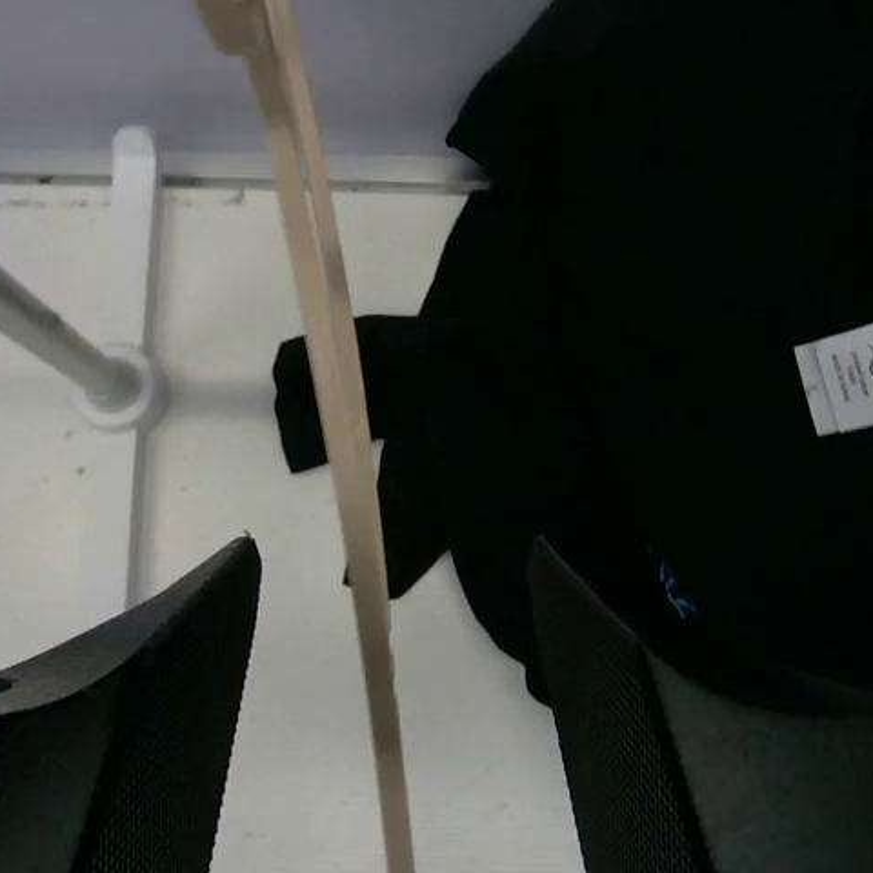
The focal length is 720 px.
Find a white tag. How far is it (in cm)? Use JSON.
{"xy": [857, 377], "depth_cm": 22.8}
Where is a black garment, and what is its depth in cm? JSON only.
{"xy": [724, 191], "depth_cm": 28.9}
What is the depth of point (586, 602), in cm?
10.1
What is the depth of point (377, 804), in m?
0.44
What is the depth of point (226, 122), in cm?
50.7
